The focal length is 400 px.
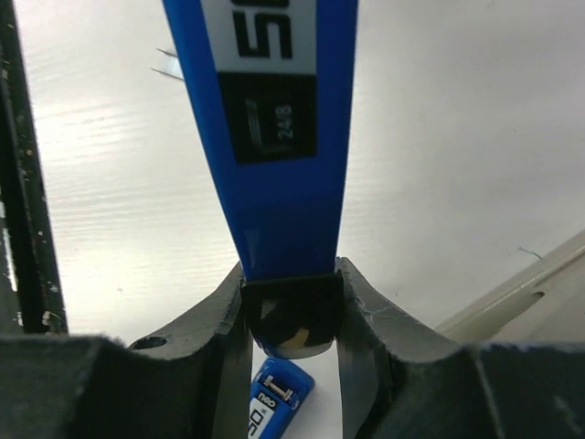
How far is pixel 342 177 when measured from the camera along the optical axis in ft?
0.288

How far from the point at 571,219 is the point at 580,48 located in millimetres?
81

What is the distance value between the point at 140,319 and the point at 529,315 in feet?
0.762

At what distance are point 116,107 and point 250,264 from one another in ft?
0.674

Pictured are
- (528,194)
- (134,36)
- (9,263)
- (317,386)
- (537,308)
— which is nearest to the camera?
(537,308)

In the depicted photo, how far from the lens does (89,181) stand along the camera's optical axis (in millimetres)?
273

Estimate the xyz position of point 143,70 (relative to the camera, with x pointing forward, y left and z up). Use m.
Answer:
(0.252, 0.095, 0.094)

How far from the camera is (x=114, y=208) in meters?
0.269

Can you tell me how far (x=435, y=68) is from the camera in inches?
7.92

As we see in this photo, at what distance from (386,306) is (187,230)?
180 mm

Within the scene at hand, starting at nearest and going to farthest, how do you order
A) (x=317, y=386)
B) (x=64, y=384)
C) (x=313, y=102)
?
1. (x=64, y=384)
2. (x=313, y=102)
3. (x=317, y=386)

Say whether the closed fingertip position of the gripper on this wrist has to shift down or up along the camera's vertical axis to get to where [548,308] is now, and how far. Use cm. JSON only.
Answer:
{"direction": "down", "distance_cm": 2.0}

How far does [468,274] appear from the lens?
20.5cm

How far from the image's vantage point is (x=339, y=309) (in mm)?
93

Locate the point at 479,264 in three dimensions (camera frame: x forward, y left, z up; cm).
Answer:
(20.3, -9.8, -2.4)

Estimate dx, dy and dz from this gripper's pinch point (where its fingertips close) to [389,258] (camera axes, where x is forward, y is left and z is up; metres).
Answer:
(0.067, -0.052, -0.004)

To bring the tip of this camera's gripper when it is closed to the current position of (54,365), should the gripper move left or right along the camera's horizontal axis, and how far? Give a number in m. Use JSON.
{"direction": "left", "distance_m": 0.022}

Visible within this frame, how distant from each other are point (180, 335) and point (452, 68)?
0.615 feet

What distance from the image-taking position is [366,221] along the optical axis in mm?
219

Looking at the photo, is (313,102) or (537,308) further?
(537,308)

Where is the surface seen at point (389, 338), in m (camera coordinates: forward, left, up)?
(0.074, -0.018, -0.023)

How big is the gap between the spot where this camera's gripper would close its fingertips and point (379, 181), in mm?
88

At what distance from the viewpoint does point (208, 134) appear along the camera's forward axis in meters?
0.074

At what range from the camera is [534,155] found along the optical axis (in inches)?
7.52

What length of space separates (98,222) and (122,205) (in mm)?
24

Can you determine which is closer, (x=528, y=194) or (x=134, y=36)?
(x=528, y=194)

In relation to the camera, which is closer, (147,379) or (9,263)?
(147,379)
